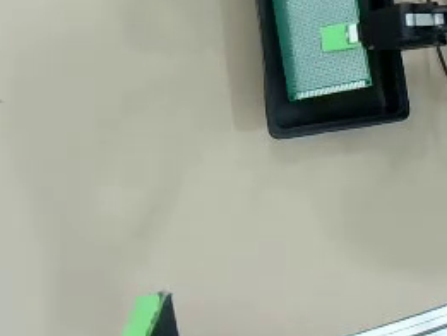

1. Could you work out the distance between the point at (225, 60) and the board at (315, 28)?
~0.088 m.
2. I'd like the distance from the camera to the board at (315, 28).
~0.527 m.
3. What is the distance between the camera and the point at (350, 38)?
~0.505 m.
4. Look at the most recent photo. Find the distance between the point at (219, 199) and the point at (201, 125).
~0.068 m.
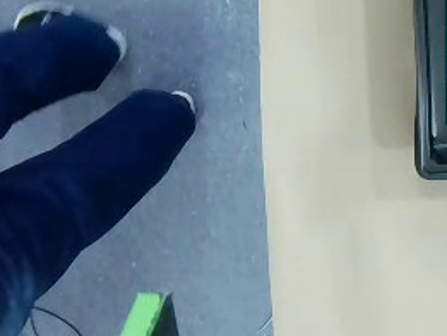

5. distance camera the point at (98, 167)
~1.003 m.
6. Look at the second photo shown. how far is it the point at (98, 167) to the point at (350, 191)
~0.661 m.
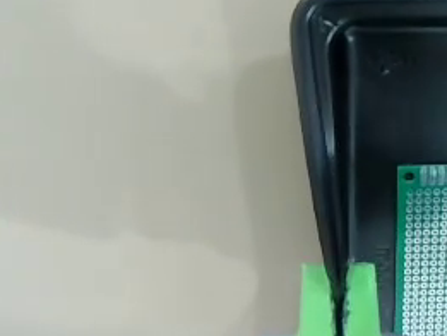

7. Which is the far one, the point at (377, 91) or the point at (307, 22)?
The point at (377, 91).
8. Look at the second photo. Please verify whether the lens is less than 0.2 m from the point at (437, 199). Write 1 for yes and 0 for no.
0
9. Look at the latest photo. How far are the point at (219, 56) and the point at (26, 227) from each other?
~0.083 m.
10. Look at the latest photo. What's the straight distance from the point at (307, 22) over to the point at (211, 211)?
~0.070 m.
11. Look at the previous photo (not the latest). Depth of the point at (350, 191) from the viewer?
~0.409 m.
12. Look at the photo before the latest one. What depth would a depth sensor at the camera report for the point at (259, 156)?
~1.350 m.
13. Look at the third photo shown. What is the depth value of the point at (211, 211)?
~0.177 m.
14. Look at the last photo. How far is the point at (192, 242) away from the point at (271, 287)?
~0.027 m.
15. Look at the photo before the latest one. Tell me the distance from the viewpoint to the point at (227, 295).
~1.481 m.
